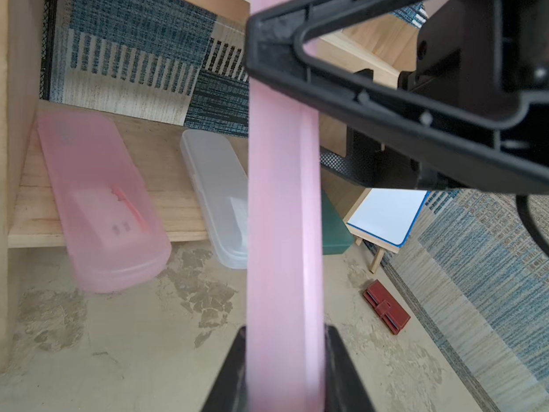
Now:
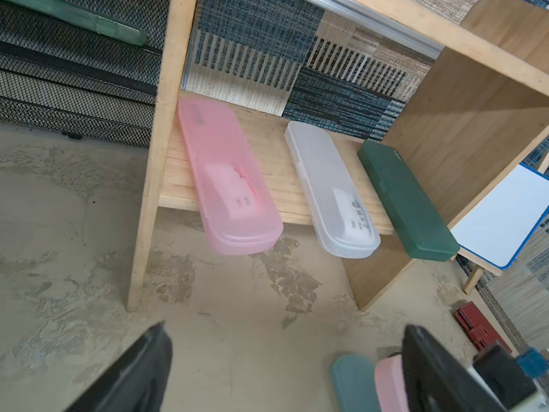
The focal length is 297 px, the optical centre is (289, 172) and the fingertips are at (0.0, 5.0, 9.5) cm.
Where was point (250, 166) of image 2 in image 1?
[133, 186]
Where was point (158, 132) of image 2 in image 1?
out of view
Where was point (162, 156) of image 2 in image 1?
[2, 190]
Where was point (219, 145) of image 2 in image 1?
[91, 166]
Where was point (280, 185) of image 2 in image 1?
[173, 202]
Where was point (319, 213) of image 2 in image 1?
[215, 228]
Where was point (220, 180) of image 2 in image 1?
[91, 207]
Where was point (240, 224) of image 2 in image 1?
[117, 255]
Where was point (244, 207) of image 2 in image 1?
[123, 234]
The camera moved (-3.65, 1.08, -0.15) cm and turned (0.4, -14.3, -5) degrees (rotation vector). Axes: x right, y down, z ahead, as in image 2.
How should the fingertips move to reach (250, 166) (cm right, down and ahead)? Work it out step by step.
In image 1: (133, 186)
Lens distortion: small
Corrected for the turn = (133, 186) rotated by (-0.4, 14.3, 5) degrees = (217, 177)
Shift in x = 217 - 250 = -33 px
Pixels from centre = 217 - 289 = -72 px
Depth = (focal length * move right - pixels from centre * move ahead) / shift = (297 * (-3.65) - (-72) * (-0.15)) / (-33) = (-1084.05 - 10.8) / (-33) = -1094.85 / (-33) = 33.2 cm
Right of the camera = (x - centre x) * depth / focal length = (250 - 289) * 33.2 / 297 = -4.4 cm
Down from the camera = (y - centre y) * depth / focal length = (166 - 172) * 33.2 / 297 = -0.7 cm
Offset = (right, down, depth) - fingertips = (-4.4, -0.7, 33.2) - (0.0, 5.0, 9.5) = (-4.4, -5.7, 23.7) cm
Would closing now pinch that exact spot? no
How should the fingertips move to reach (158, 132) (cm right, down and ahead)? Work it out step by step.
In image 1: out of view, so can't triangulate
Depth by eye ~ 23.5 cm
Right of the camera ~ -10.4 cm
Down from the camera ~ -3.0 cm
Offset = (right, down, depth) - fingertips = (-10.4, -3.0, 23.5) - (0.0, 5.0, 9.5) = (-10.4, -8.0, 14.0) cm
Would closing now pinch that exact spot? no
